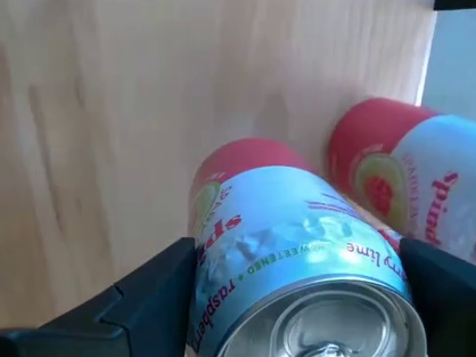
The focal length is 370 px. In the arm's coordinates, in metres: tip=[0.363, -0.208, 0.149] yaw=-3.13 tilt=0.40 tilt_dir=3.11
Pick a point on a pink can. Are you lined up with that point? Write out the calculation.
Pink can: pixel (293, 285)
Spot straight below the gripper: (308, 253)
Error right in the picture ≈ -0.017 m
Error up in the picture ≈ 0.010 m (as if seen from straight overhead; perspective puts the point's pixel below the landing spot)
Picture right, in the arm's axes = (cos(yaw), sin(yaw)) = (cos(-3.13), sin(-3.13)) = (-1.000, -0.012)
Picture up, in the arm's axes = (-sin(yaw), cos(yaw)) = (0.012, -1.000)
Move = error right × picture right + error up × picture up = -0.017 × (-1.000, -0.012) + 0.010 × (0.012, -1.000) = (0.017, -0.010) m
New position = tip + move = (0.363, -0.208) + (0.017, -0.010) = (0.380, -0.218) m
Distance to move = √(0.017² + (-0.010)²) = 0.01972 m
Lined up (within 0.02 m)? 0.01972 < 0.02, so yes
